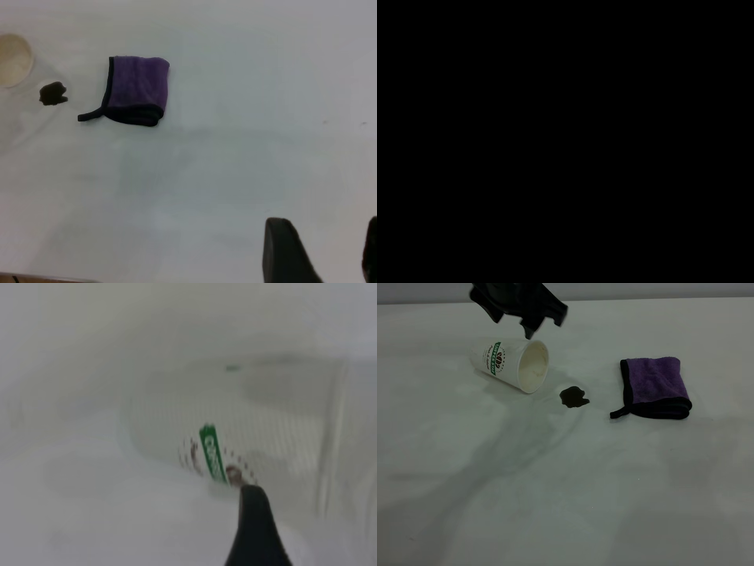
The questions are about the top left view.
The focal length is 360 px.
[request] I'm wondering whether the stain at (53, 94) is less wide than 2.2 centimetres.
[reply] no
